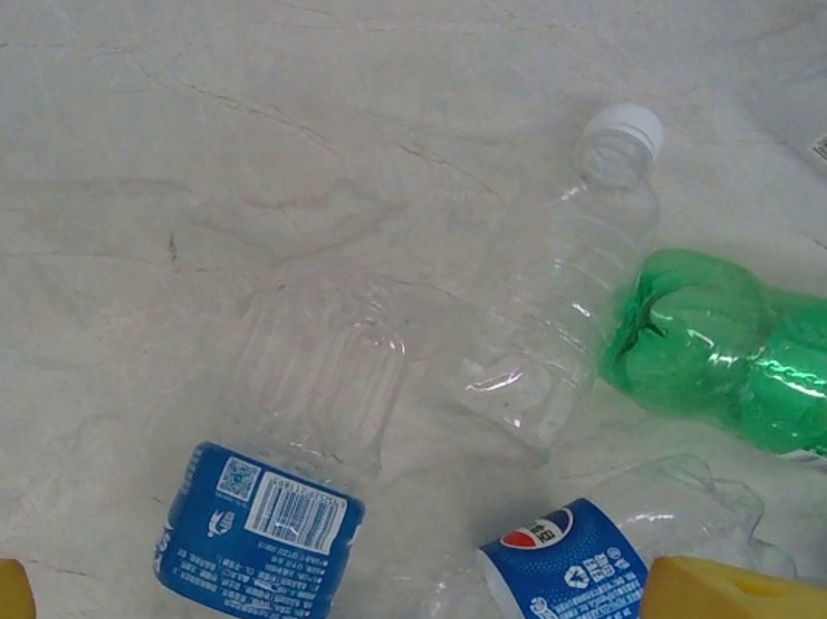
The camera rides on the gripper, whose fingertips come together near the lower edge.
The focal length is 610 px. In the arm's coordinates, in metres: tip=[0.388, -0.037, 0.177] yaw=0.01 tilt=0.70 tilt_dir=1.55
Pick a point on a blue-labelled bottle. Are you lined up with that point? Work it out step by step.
Blue-labelled bottle: pixel (264, 523)
Spot straight below the gripper: (327, 552)
Offset right in the picture ≈ -0.019 m
Offset up in the picture ≈ 0.009 m
Picture right, in the arm's axes = (cos(yaw), sin(yaw)) = (cos(0.01), sin(0.01)) = (1.000, 0.010)
Picture up, in the arm's axes = (-sin(yaw), cos(yaw)) = (-0.010, 1.000)
Move = offset right × picture right + offset up × picture up = -0.019 × (1.000, 0.010) + 0.009 × (-0.010, 1.000) = (-0.019, 0.009) m
Target = tip + move = (0.388, -0.037) + (-0.019, 0.009) = (0.369, -0.028) m
Distance to move = √((-0.019)² + 0.009²) = 0.021 m
Lined up (within 0.02 m)? 0.021 ≥ 0.02, so no
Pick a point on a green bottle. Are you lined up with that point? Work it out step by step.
Green bottle: pixel (728, 353)
Spot straight below the gripper: (327, 552)
Offset right in the picture ≈ 0.137 m
Offset up in the picture ≈ 0.064 m
Picture right, in the arm's axes = (cos(yaw), sin(yaw)) = (cos(0.01), sin(0.01)) = (1.000, 0.010)
Picture up, in the arm's axes = (-sin(yaw), cos(yaw)) = (-0.010, 1.000)
Move = offset right × picture right + offset up × picture up = 0.137 × (1.000, 0.010) + 0.064 × (-0.010, 1.000) = (0.136, 0.065) m
Target = tip + move = (0.388, -0.037) + (0.136, 0.065) = (0.524, 0.028) m
Distance to move = √(0.136² + 0.065²) = 0.151 m
Lined up (within 0.02 m)? 0.151 ≥ 0.02, so no
